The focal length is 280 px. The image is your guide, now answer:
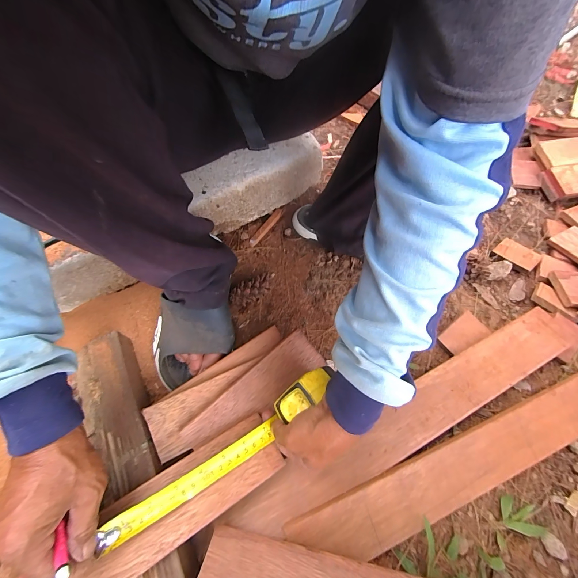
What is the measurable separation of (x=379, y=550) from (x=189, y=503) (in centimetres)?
20.6

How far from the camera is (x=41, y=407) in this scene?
0.740 ft

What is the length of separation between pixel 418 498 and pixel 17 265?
0.453 meters

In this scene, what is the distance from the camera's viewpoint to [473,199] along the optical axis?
187 mm

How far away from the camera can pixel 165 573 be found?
0.264m

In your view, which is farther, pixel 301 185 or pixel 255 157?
pixel 301 185

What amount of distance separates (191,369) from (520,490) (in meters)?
0.435

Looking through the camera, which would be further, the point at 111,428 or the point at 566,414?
the point at 566,414

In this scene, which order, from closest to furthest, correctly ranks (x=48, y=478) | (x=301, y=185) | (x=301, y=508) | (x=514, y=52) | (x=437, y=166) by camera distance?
(x=514, y=52), (x=437, y=166), (x=48, y=478), (x=301, y=508), (x=301, y=185)

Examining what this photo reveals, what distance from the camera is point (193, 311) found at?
0.388 m

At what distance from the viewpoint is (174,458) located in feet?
1.067

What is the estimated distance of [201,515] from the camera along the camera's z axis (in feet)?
0.917

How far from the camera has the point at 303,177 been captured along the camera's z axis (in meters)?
0.529

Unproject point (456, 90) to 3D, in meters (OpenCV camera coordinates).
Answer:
(0.097, -0.115, 0.164)

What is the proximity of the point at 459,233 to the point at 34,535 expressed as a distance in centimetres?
37.1

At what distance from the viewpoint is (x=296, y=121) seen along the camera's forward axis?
1.262 feet

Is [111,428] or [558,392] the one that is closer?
[111,428]

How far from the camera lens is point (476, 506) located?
333 millimetres

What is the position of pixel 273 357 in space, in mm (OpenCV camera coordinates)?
(-20, 89, 368)

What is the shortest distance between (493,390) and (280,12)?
45.4cm

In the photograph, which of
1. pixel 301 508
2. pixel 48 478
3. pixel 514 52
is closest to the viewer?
pixel 514 52

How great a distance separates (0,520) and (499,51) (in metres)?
0.431

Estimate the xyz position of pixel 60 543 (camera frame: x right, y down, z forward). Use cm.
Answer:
(-18.0, 20.0, 22.3)
